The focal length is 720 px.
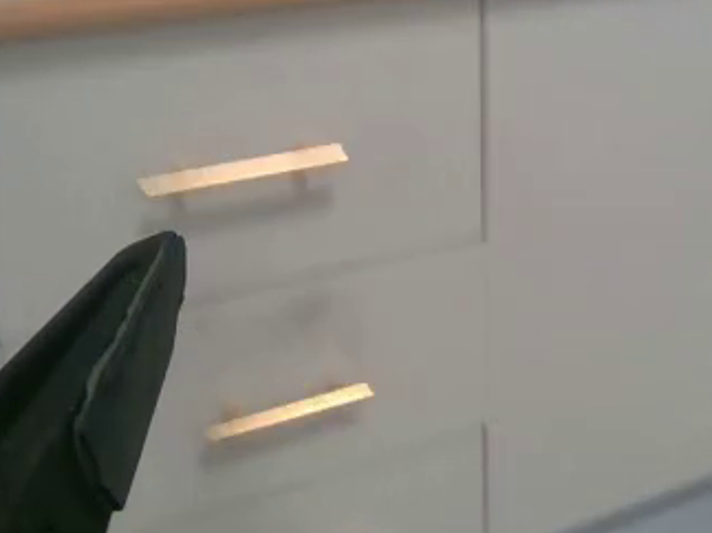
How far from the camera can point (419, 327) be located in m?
0.616

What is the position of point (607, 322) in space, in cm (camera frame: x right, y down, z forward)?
(24.6, 5.5, 68.8)

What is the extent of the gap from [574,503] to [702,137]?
0.422 meters

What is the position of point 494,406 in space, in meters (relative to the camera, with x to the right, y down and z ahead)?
(0.134, 0.134, 0.684)

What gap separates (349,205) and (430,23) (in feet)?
0.474

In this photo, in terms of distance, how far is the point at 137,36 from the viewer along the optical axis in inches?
17.59

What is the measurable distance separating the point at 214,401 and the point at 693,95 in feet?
1.571

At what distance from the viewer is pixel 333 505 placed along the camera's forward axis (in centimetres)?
67.2

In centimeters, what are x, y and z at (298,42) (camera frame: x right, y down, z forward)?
(-3.7, -14.8, 47.8)

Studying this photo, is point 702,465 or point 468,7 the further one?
point 702,465

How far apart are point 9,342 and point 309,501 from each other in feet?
0.964

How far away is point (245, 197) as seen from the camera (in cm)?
51.8

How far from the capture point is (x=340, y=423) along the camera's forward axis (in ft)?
2.076

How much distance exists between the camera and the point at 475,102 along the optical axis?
541 mm

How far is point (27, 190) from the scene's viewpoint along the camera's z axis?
471 mm

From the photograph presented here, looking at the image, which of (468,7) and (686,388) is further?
(686,388)

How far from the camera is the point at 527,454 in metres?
0.731

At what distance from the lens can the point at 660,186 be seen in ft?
2.091

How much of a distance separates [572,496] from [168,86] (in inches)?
23.84

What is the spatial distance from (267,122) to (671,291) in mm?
442
